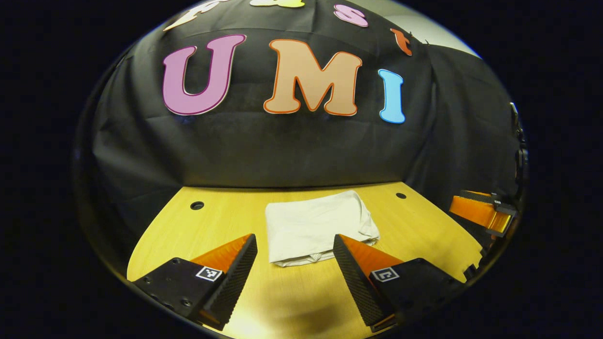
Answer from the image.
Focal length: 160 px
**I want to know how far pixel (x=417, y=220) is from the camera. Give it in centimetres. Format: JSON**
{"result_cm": 39.4}

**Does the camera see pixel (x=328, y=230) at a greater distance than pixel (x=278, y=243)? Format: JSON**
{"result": true}

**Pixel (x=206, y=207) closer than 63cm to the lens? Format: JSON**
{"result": true}

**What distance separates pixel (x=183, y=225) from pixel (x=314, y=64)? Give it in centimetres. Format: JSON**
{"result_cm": 68.8}

